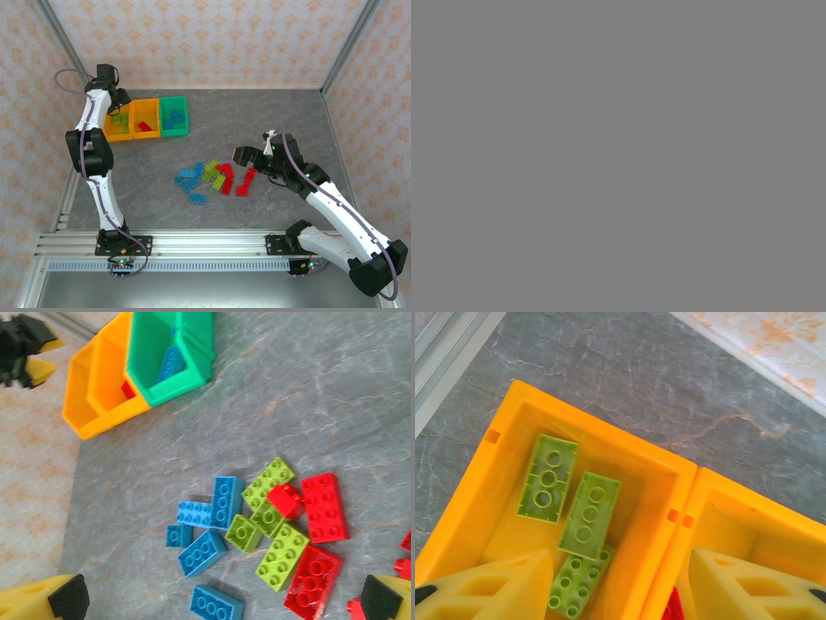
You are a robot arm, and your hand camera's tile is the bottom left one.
* **fingertips to the lone blue brick at pixel (216, 608):** 25.5 cm
